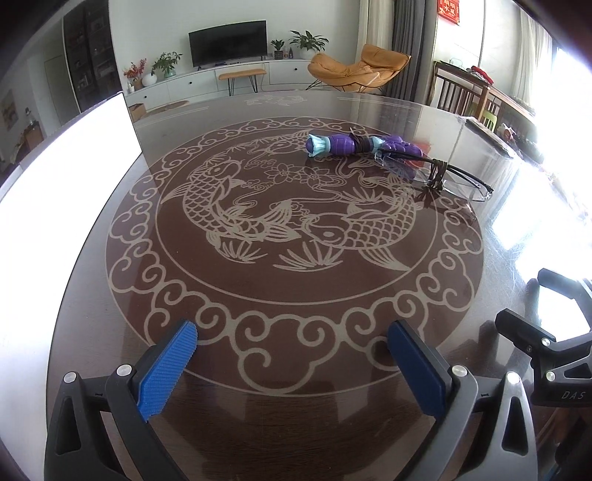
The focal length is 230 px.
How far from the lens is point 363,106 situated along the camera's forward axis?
1.141 feet

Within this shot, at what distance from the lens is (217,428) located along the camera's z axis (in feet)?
0.277

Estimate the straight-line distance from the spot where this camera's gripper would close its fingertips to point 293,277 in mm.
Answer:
23

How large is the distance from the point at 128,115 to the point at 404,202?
1.140ft

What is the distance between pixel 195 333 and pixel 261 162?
0.562ft

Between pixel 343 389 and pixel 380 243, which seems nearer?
pixel 343 389

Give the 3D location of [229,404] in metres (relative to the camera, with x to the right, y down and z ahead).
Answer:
(-0.030, 0.073, 0.093)

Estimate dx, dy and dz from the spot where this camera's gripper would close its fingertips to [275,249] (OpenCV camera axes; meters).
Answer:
(-0.009, -0.039, 0.017)

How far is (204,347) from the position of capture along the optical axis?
0.110 meters

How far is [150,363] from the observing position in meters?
0.070

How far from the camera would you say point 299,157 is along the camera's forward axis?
21.8 centimetres

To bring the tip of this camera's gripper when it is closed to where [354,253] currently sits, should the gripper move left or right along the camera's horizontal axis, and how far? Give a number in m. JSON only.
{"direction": "right", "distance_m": 0.042}

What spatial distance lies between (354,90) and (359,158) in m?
1.784

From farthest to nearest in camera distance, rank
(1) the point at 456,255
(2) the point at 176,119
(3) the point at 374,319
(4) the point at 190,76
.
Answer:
(4) the point at 190,76
(2) the point at 176,119
(1) the point at 456,255
(3) the point at 374,319

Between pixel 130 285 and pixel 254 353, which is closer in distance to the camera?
pixel 254 353

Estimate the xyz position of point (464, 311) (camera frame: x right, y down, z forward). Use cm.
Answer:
(11.7, 3.6, 11.7)

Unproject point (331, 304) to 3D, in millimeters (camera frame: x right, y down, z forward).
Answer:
(23, 27, 125)

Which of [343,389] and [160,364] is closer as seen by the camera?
[160,364]

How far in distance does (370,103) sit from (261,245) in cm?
41.9

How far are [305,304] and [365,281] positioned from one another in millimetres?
39

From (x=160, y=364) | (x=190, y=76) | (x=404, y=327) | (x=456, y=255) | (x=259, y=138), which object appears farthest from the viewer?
(x=190, y=76)

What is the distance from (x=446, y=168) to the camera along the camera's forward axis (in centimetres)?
17.2

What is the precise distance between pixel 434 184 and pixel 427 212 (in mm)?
47

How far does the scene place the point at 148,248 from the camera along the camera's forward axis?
0.150 m

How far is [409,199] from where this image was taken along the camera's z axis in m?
0.180

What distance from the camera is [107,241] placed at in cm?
15.6

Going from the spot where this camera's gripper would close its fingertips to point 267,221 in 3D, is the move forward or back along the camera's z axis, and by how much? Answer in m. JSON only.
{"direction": "forward", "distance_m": 0.033}
